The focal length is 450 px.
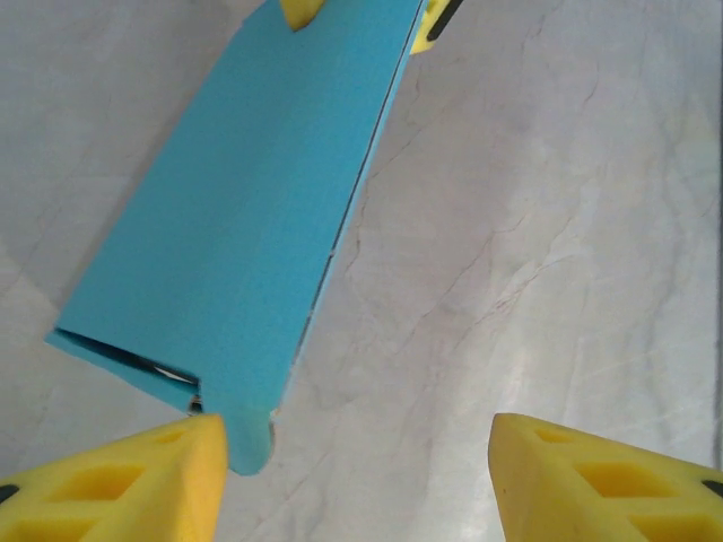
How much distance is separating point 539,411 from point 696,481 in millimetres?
191

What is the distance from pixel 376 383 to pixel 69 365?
0.148m

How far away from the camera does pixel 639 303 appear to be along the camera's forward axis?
283 millimetres

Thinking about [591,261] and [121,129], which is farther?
[591,261]

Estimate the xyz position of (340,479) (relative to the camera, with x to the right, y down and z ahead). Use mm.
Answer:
(-7, 98, 209)

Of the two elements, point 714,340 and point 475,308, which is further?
point 714,340

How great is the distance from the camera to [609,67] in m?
0.378

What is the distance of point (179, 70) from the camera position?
28.7 centimetres

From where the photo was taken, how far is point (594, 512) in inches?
2.24

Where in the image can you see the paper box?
[249, 215]

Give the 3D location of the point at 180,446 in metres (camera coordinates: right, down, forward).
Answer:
(-0.030, 0.030, 0.075)

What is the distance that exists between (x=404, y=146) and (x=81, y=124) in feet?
0.650

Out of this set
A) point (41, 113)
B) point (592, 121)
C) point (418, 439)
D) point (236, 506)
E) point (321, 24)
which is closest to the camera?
point (321, 24)

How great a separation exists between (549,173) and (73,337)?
0.306 metres

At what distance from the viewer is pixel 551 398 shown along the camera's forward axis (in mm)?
246

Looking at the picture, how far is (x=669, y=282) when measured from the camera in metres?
0.295

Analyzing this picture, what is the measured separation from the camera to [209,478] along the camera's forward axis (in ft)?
0.274

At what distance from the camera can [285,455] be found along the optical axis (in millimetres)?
208
